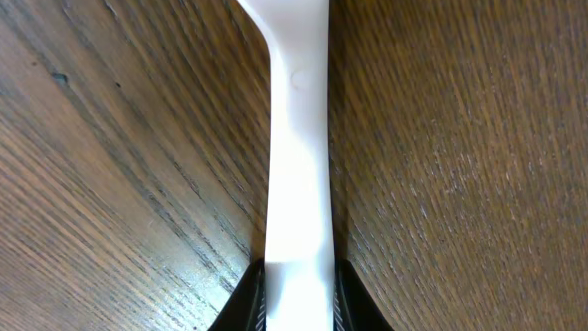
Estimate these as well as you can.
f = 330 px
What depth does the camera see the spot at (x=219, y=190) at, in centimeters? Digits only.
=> 8.5
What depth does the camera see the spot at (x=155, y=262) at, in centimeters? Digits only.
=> 9.2
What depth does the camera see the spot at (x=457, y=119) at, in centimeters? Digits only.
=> 8.3
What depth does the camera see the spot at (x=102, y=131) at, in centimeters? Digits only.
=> 7.6
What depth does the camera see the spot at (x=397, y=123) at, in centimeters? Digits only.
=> 8.2
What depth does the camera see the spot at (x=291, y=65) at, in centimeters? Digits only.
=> 7.3
